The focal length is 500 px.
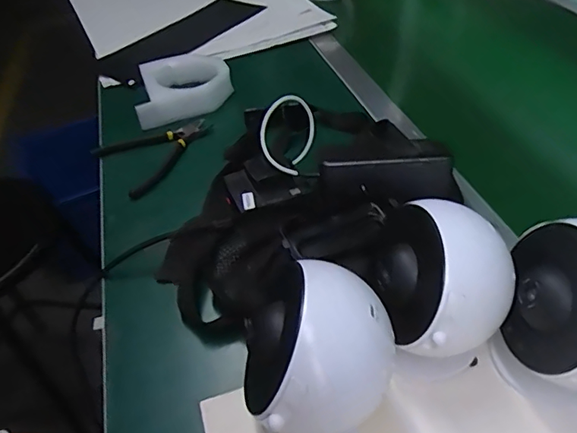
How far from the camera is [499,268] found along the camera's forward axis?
12.80 inches

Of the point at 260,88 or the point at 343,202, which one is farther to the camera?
the point at 260,88

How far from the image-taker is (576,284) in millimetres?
304

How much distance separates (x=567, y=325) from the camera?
11.95 inches

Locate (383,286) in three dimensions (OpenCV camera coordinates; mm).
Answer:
(66, 49, 347)

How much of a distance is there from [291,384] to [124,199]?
36.3 cm

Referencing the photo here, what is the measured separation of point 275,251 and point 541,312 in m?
0.225

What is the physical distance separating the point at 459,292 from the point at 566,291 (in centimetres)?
6.7

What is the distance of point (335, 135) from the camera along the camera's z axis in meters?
0.606

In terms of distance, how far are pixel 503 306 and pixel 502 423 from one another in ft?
0.274

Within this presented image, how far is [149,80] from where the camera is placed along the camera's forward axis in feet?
2.291

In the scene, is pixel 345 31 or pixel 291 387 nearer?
pixel 291 387

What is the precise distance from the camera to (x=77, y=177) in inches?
25.34

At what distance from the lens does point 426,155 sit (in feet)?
1.573

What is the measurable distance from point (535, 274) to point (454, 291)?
2.62 inches

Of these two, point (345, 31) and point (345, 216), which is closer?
point (345, 216)

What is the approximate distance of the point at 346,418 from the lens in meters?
0.300

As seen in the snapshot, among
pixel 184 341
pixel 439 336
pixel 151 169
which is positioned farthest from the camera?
pixel 151 169

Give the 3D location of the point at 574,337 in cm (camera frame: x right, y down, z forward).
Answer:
(17.0, 7.2, 29.8)

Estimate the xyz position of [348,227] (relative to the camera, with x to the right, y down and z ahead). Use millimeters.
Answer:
(56, 10, 460)

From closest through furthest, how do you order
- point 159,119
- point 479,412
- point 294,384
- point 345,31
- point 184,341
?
point 294,384 → point 479,412 → point 184,341 → point 159,119 → point 345,31

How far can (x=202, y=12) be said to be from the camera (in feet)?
3.282

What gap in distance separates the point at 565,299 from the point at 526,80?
2125mm
